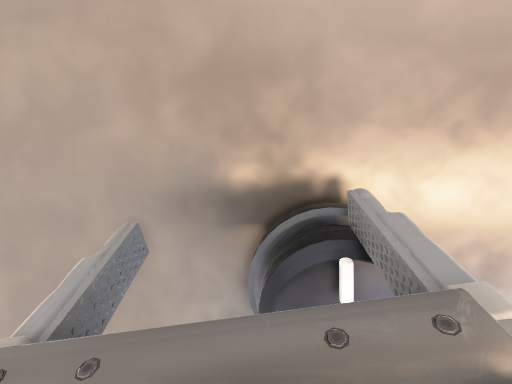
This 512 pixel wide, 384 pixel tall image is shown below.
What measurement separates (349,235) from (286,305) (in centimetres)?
4.7

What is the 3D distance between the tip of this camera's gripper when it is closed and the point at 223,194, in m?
0.040

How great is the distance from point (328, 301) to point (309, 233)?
36 mm

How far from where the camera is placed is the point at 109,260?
0.394ft

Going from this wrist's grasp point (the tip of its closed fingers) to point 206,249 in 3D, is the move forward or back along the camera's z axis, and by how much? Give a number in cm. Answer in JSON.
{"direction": "forward", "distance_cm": 4.1}

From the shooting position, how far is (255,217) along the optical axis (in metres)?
0.186

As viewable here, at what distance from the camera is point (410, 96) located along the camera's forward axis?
16.5cm

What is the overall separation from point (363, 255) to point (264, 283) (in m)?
0.052

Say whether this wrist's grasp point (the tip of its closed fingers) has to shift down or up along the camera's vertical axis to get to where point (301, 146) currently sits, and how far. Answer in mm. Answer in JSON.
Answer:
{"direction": "up", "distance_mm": 45}

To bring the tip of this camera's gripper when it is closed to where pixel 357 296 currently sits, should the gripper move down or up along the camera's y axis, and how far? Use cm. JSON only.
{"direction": "down", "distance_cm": 3.3}

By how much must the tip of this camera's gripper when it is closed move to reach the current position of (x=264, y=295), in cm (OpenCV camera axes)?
(1.1, 3.7, -0.8)

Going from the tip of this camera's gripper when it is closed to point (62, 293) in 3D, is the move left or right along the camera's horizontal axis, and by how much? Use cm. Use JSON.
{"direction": "left", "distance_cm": 6.4}

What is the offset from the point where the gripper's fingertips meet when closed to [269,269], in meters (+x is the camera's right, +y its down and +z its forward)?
(0.014, 0.026, 0.002)

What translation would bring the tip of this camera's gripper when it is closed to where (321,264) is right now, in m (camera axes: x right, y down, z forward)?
(0.037, 0.018, -0.020)

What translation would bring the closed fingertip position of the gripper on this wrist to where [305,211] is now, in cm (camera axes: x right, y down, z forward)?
(3.6, -0.5, 1.5)

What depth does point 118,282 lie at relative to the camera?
0.406ft

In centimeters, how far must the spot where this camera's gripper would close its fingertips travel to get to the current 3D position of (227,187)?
4.0

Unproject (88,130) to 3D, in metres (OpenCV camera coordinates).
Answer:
(-0.111, -0.041, 0.187)

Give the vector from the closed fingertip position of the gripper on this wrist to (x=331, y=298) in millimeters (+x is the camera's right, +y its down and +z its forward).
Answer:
(43, 35, -17)

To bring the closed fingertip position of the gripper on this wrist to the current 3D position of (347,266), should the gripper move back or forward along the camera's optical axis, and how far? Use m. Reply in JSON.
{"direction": "back", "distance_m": 0.028}
